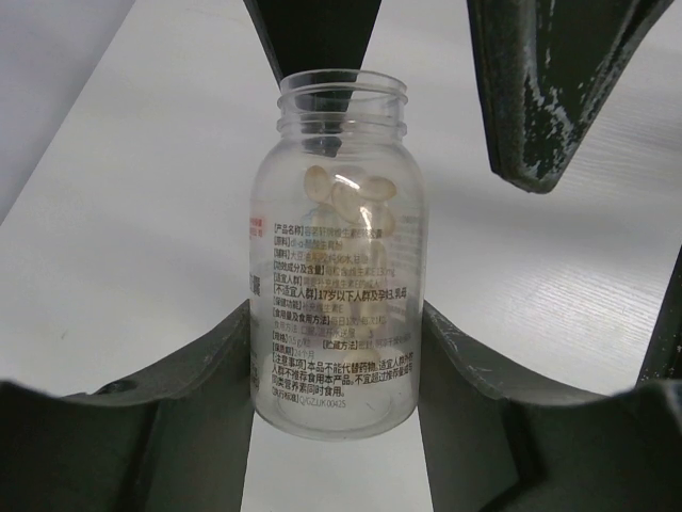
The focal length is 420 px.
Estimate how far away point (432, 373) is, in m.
0.111
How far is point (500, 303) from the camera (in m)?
0.361
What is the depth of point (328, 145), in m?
0.111
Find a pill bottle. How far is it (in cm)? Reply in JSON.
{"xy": [337, 223], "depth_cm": 10.4}
